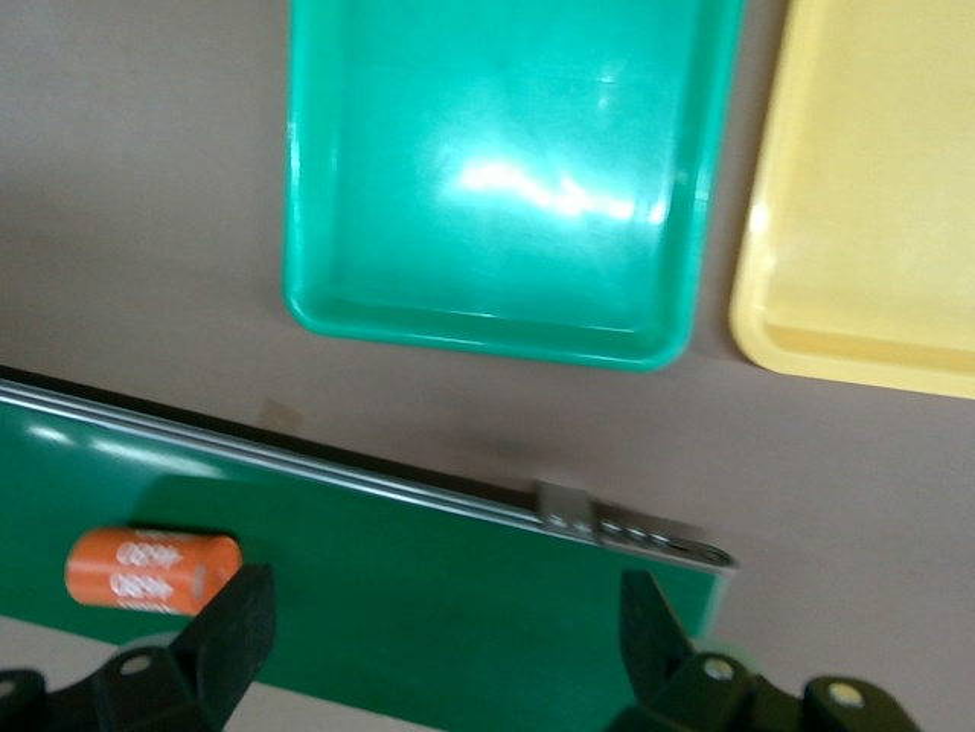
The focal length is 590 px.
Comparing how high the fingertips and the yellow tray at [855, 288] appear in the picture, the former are lower.
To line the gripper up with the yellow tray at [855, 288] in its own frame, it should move 23.6 centimeters right and 8.5 centimeters up.
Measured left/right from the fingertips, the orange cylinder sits 18.3 centimeters left.
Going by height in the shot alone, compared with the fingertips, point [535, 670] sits lower.
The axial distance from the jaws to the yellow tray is 20.4 centimeters.
